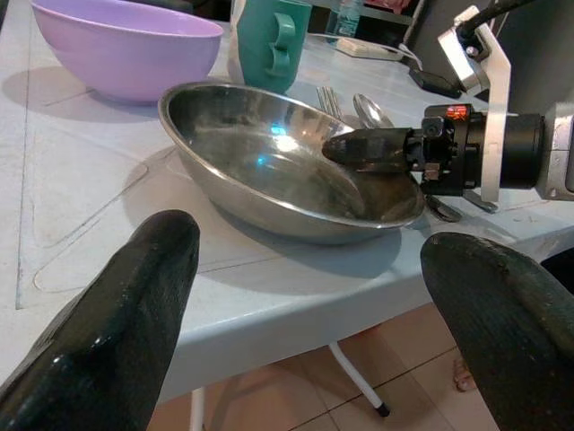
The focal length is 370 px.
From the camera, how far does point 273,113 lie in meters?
0.286

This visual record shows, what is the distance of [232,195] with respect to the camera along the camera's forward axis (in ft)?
0.559

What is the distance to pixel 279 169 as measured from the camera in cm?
25.7

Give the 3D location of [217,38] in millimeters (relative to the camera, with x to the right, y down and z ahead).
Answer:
(-58, -140, 288)

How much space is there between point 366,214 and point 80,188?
0.547ft

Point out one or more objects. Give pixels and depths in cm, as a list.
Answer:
- plate [270, 162]: 26.2 cm

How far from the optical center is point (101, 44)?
0.246 metres

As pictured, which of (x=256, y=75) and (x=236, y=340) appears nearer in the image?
(x=236, y=340)

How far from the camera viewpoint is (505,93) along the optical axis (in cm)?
20.8

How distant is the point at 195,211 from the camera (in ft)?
0.657

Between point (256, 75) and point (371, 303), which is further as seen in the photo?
point (256, 75)

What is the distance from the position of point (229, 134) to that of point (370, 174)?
0.351 ft

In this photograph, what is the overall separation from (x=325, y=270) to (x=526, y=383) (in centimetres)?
12.2

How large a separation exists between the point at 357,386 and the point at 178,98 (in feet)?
2.910

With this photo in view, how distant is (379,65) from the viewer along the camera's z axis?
2.498 ft

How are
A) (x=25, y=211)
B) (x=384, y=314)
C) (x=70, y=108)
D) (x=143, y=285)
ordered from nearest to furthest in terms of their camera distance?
(x=143, y=285) < (x=25, y=211) < (x=384, y=314) < (x=70, y=108)

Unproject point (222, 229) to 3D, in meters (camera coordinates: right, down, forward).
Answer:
(-0.035, 0.008, 0.192)

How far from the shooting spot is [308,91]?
0.450 m
